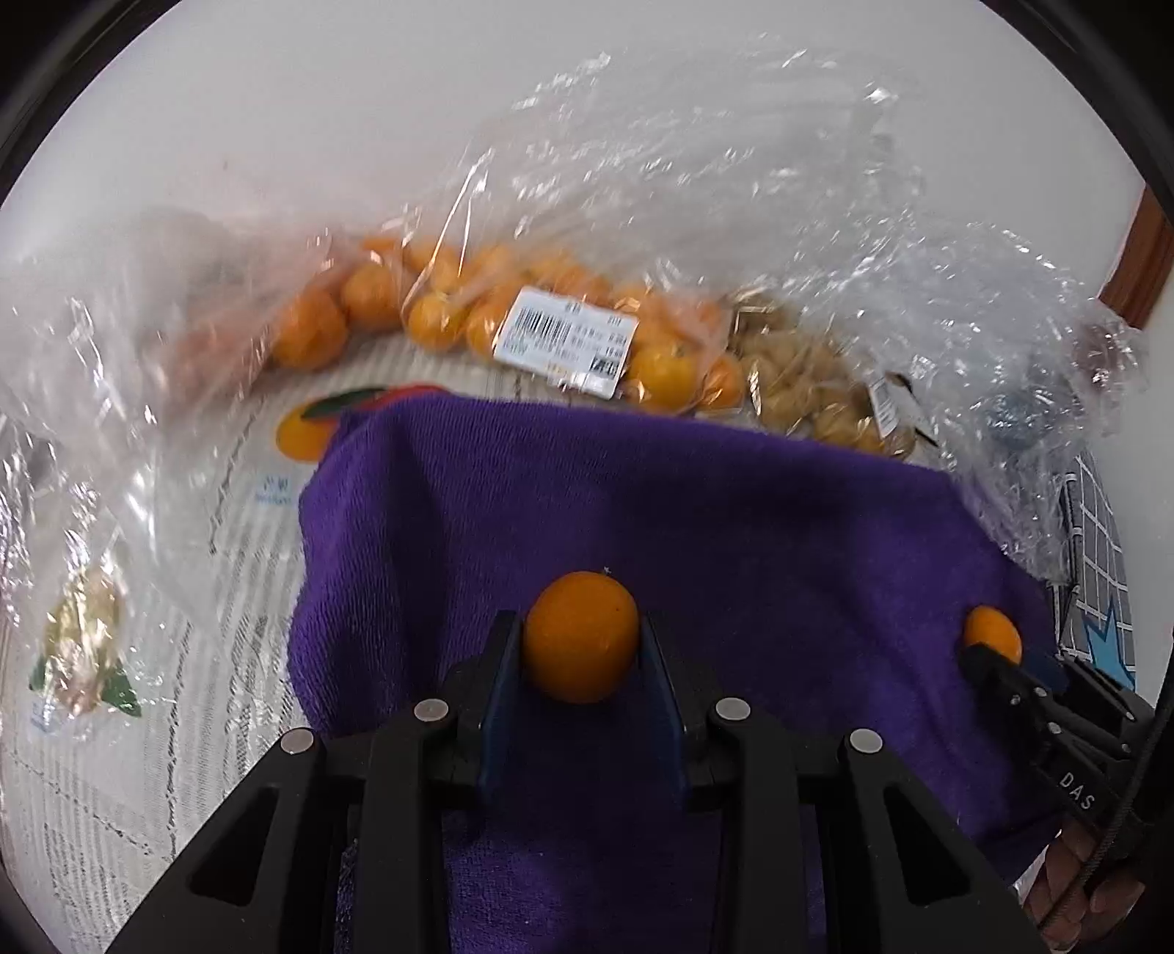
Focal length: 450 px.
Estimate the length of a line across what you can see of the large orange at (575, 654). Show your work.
Physical size: about 3.5 cm
Opposite edges: (564, 701), (596, 573)
Size in the image = sqrt((596 - 564)^2 + (701 - 573)^2) = 132 px
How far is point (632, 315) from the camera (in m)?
0.188
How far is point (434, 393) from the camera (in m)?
0.139
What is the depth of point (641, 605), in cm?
14.7
